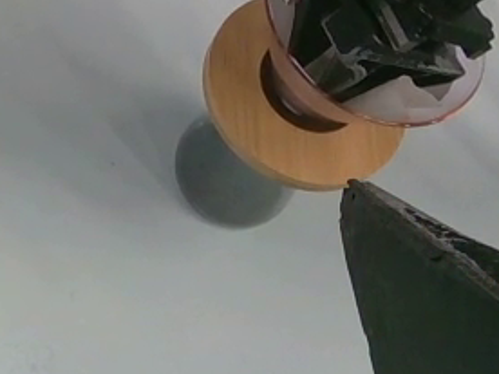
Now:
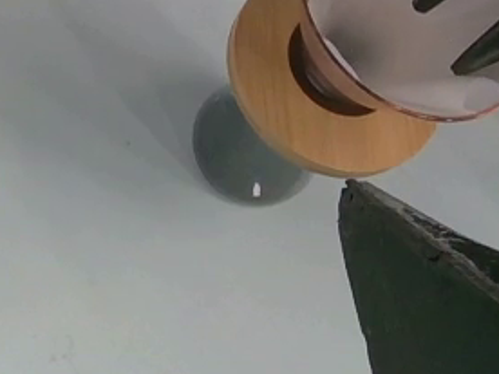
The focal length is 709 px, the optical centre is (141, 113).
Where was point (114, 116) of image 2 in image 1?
[100, 139]
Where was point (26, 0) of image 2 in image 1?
[20, 28]
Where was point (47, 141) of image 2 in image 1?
[35, 160]
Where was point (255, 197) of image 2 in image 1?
[235, 220]
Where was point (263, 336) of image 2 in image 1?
[238, 354]
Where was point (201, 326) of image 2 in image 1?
[178, 342]
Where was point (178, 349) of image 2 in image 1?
[155, 364]
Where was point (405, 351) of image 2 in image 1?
on the gripper
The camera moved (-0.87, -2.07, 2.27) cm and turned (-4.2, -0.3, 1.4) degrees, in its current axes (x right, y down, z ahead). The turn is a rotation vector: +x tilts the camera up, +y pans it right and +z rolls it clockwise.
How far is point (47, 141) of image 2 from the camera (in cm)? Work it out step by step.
Match in image 1: (35, 160)
Lens distortion: small
With the camera's turn undone = (35, 160) rotated by (4.2, 0.3, -1.4) degrees = (40, 110)
Shift in y = 110 - 141 = -31 px
Pixels from centre = 110 - 113 = -3 px
Depth = (focal length * move down - pixels from centre * move ahead) / shift = (709 * (-2.07) - (-3) * 2.27) / (-31) = (-1467.63 - (-6.81)) / (-31) = -1460.82 / (-31) = 47.1 cm
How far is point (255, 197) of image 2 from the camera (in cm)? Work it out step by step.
Match in image 1: (235, 220)
Lens distortion: small
With the camera's turn undone = (235, 220) rotated by (4.2, 0.3, -1.4) degrees = (240, 165)
Shift in y = 165 - 197 = -32 px
Pixels from centre = 165 - 113 = 52 px
Depth = (focal length * move down - pixels from centre * move ahead) / shift = (709 * (-2.07) - 52 * 2.27) / (-32) = (-1467.63 - 118.04) / (-32) = -1585.67 / (-32) = 49.6 cm
